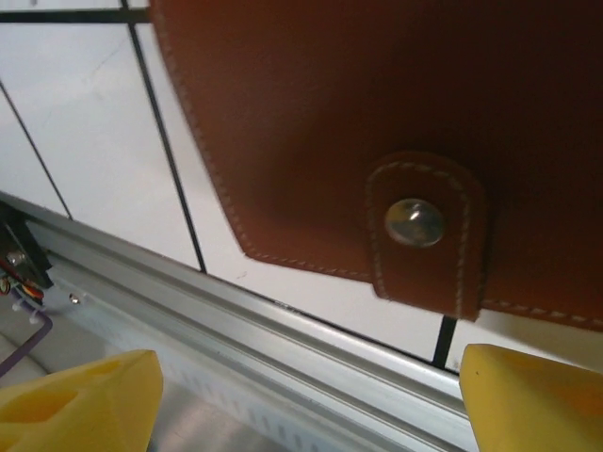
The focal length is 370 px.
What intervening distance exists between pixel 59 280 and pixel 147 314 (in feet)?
0.34

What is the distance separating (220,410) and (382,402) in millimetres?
153

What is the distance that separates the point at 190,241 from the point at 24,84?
0.313 ft

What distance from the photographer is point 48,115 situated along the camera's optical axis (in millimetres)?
158

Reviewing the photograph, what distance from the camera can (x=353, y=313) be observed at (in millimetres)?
126

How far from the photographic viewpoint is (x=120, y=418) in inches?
2.95

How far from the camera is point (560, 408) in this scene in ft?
0.20

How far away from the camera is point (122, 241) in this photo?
18.8 cm

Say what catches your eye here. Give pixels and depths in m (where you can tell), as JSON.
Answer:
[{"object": "card holder", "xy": [377, 94]}, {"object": "aluminium rail", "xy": [283, 339], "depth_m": 0.156}]

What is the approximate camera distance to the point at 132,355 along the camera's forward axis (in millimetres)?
84

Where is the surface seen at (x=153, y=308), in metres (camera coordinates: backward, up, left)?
(-0.214, -0.045, 0.086)

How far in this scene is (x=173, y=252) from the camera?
0.17 m

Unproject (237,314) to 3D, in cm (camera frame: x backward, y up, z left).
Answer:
(-16.6, -3.8, 2.8)

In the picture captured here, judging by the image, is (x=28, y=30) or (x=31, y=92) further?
(x=31, y=92)

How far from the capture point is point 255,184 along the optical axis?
88 mm

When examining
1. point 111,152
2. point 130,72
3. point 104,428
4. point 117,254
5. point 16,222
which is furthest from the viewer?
point 16,222

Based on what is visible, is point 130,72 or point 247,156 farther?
point 130,72

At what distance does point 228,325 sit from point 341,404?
6.2 cm
